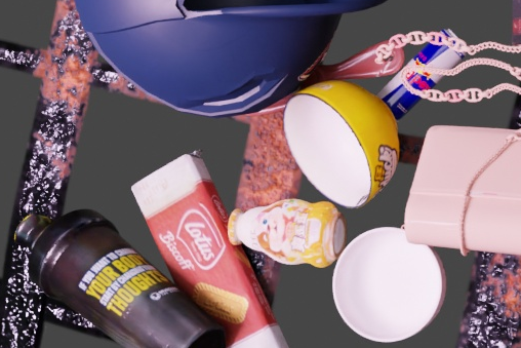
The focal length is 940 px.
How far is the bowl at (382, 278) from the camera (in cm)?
87.9
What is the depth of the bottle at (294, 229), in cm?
89.9
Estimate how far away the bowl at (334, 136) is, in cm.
86.5
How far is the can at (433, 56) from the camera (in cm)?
87.5
